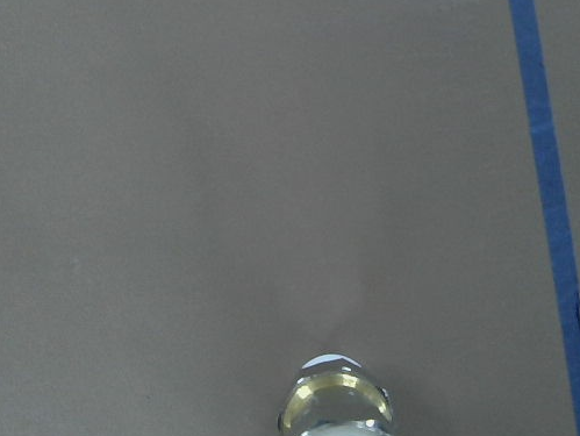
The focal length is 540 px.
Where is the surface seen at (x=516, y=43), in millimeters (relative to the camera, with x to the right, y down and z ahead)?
(93, -72, 218)

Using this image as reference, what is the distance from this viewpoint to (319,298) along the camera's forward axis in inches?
8.83

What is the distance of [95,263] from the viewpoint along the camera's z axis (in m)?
0.23

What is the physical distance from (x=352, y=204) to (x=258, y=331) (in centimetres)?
6.6

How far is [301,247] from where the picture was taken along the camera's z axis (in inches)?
8.80

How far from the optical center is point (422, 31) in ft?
0.72

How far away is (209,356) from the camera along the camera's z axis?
0.743 ft

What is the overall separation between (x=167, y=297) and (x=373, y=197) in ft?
0.31

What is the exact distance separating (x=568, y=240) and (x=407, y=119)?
0.09 m

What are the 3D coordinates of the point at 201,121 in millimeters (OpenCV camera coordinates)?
(-36, -40, 222)

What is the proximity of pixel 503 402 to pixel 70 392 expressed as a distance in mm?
181

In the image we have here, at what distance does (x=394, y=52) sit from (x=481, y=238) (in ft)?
0.28

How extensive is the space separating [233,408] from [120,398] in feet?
0.15

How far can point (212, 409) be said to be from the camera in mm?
227

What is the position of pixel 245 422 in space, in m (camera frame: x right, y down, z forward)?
(-0.018, 0.085, 0.227)

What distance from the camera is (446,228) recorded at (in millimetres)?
222

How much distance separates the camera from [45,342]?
0.748 feet

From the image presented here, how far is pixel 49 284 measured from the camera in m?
0.23
